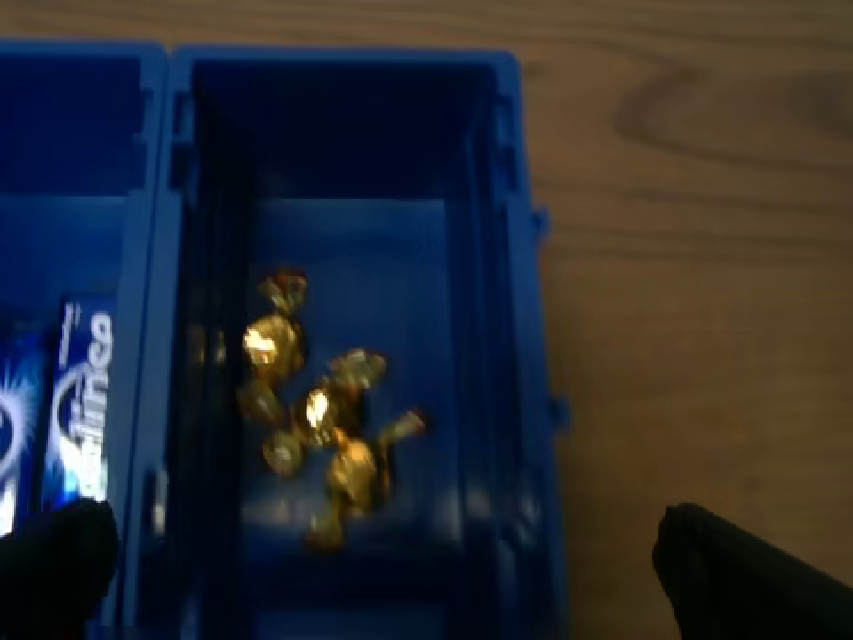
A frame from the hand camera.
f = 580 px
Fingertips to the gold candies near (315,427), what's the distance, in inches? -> 4.4
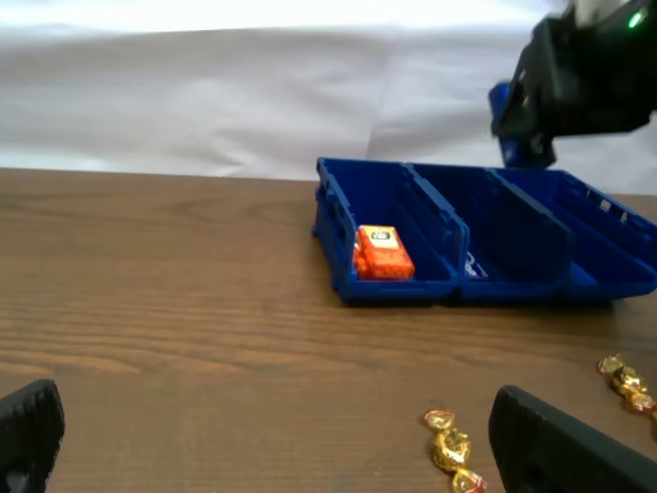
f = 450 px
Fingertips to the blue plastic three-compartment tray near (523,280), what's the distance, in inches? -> 16.3
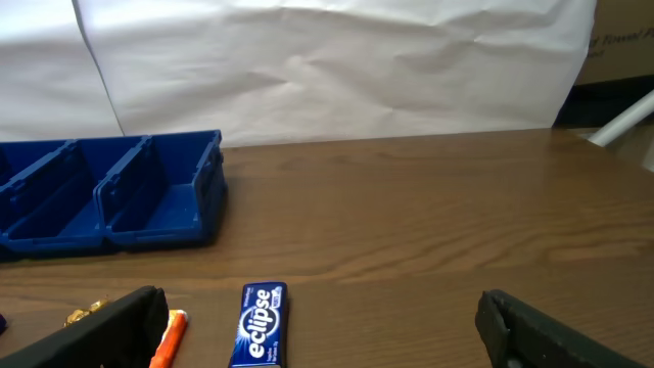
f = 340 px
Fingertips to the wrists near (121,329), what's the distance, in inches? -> 2.1
